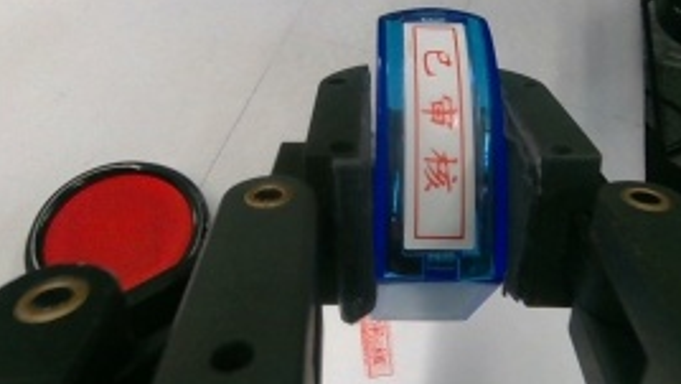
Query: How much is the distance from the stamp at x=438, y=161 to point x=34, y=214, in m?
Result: 0.210 m.
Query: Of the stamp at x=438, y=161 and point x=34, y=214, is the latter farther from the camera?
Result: Yes.
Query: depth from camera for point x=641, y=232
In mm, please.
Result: 68 mm.
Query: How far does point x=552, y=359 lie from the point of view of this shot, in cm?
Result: 21.1 cm.
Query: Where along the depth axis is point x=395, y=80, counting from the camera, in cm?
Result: 9.7 cm.
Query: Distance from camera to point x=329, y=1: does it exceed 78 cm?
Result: No.
